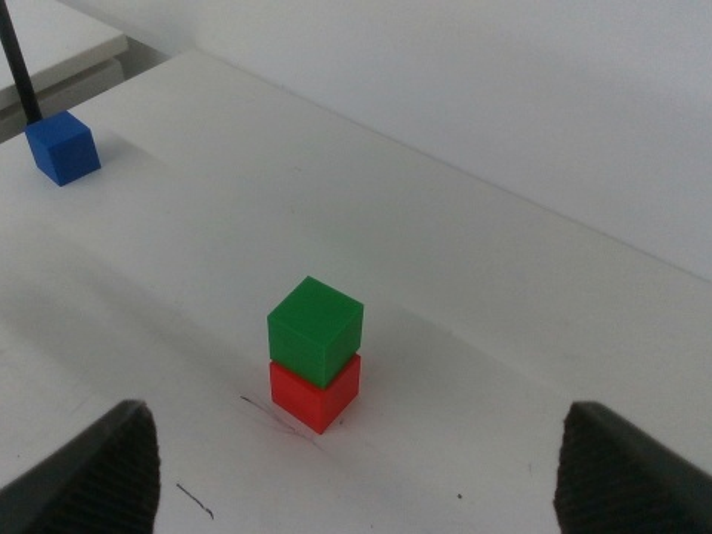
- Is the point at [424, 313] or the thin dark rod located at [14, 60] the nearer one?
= point at [424, 313]
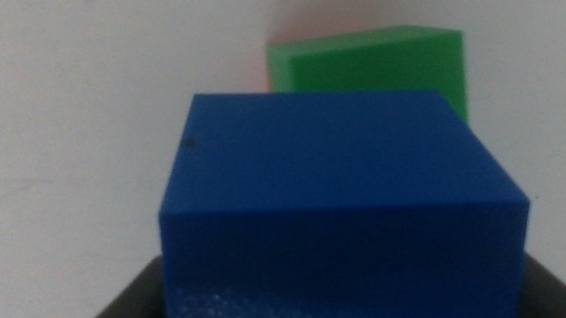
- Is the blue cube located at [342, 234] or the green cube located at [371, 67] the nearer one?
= blue cube
